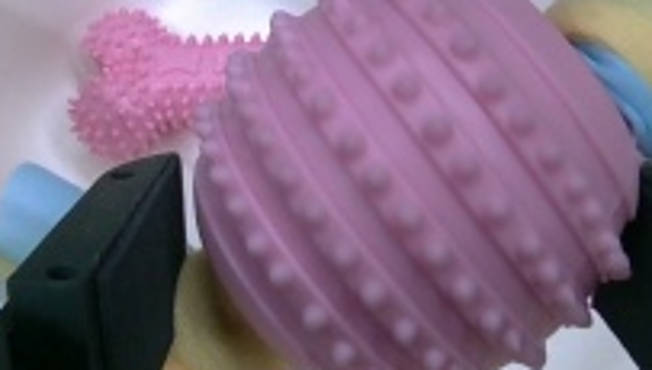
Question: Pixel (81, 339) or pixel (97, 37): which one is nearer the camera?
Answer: pixel (81, 339)

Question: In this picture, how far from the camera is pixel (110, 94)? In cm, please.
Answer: 24.1

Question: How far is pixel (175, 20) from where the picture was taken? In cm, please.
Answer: 28.3

